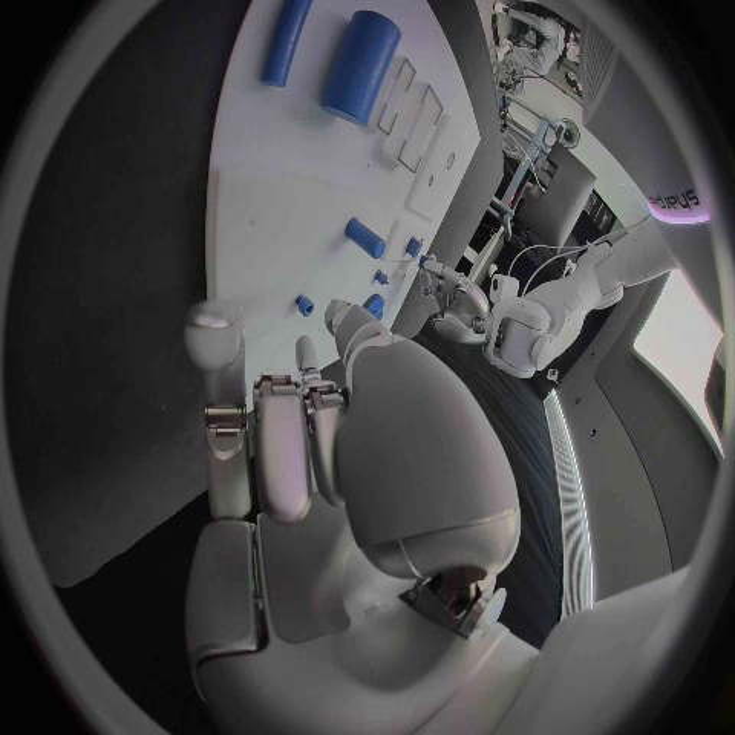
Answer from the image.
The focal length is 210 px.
<question>Compute the depth of pixel 408,285 in camera coordinates. Roughly is fine.</question>
<answer>415 millimeters</answer>
<question>How much distance separates the camera from pixel 259,179? Roughly is fine.</question>
<answer>92 millimeters</answer>
<question>Between pixel 483,209 and pixel 431,189, what's closest to the camera?</question>
<answer>pixel 431,189</answer>
<question>Which of these two is further from the camera: pixel 279,351, pixel 213,242?</question>
<answer>pixel 279,351</answer>
<question>Is pixel 368,186 more distant from the camera than 90 millimeters? True or false?</question>
<answer>true</answer>
